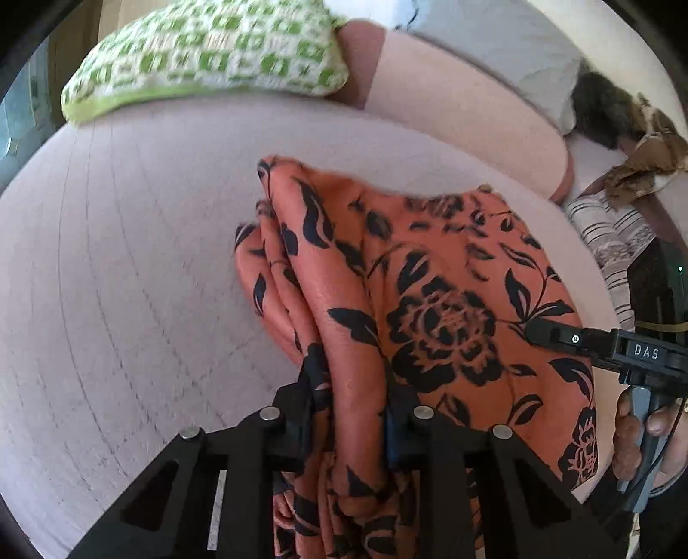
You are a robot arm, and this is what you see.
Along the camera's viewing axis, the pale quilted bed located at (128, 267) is 5.1 inches out.
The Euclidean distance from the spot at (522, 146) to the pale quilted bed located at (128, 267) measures 32.1 inches.
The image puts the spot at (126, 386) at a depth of 3.7 inches.
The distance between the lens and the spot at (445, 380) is 4.8 inches.
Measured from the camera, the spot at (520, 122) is 18.6 inches away.
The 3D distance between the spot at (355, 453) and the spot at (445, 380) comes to 2.7 inches.
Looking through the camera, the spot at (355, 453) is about 2.9 inches away.
